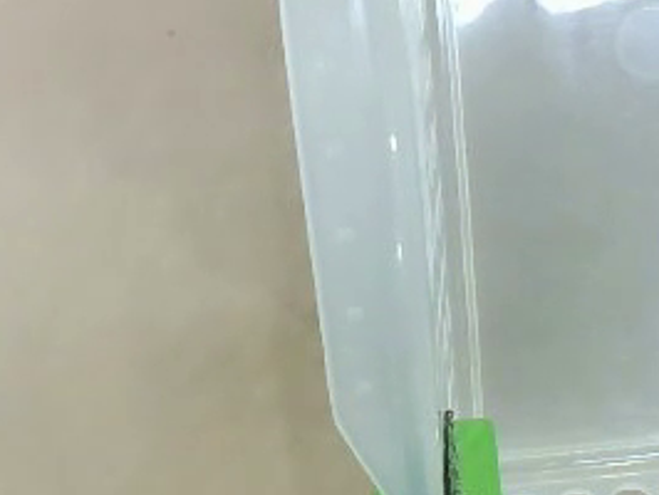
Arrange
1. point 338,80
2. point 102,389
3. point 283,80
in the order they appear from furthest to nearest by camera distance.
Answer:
point 102,389, point 283,80, point 338,80

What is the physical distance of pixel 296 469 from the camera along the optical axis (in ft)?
0.686

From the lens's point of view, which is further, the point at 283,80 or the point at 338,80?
the point at 283,80

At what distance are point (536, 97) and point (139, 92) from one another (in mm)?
81

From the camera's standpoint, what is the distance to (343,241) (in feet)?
0.326

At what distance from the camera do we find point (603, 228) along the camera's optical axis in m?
0.180

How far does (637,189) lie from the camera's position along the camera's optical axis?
0.177 meters

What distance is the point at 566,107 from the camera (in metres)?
0.173

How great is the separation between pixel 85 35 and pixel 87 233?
0.143 feet

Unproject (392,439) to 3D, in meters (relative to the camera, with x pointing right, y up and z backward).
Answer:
(0.007, -0.023, -0.106)

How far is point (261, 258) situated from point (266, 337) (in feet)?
0.061

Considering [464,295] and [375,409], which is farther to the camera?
[464,295]

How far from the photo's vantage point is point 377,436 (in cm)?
10.6

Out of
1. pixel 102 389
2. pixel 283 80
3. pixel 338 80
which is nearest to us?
pixel 338 80

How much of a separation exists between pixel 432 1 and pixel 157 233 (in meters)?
0.076

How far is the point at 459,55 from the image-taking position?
0.171m

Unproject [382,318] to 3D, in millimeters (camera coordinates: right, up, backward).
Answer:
(6, -8, -102)

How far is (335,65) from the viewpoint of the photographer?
9.3 cm

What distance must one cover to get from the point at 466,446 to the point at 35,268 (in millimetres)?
113

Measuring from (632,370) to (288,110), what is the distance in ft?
0.307

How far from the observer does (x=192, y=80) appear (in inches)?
7.10

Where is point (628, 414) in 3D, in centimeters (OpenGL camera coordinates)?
(6.7, -3.8, -19.3)
